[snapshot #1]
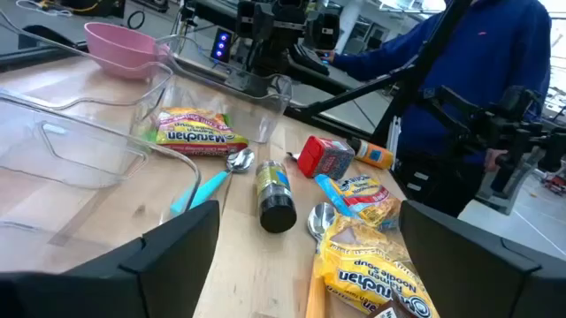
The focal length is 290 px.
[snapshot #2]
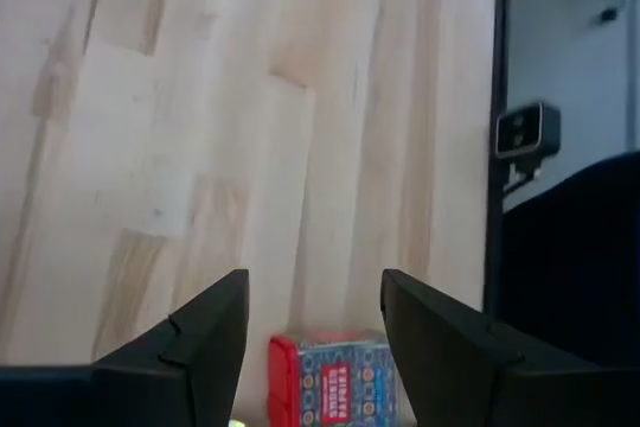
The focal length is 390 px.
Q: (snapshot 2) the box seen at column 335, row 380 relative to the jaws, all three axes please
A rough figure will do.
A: right by 2 centimeters, down by 13 centimeters, forward by 10 centimeters
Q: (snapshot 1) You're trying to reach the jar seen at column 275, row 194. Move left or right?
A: left
